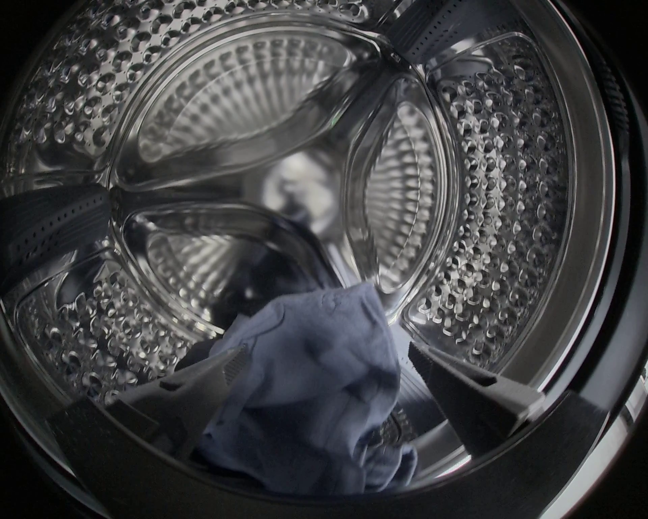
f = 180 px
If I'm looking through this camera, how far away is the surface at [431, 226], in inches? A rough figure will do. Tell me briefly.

The estimated depth of the surface at [431, 226] from the camera is 10 in.

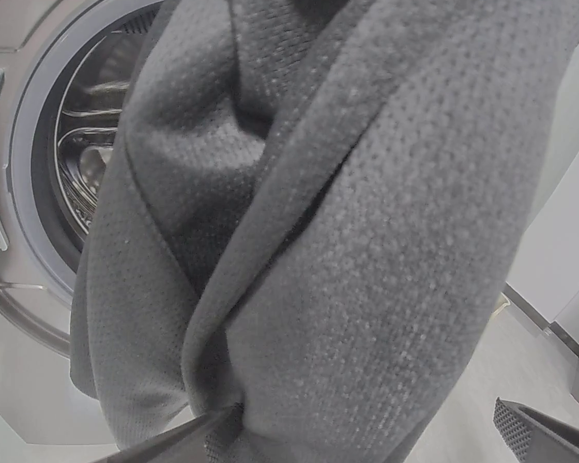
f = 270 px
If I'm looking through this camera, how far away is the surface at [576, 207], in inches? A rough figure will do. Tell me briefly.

The estimated depth of the surface at [576, 207] from the camera is 54 in.

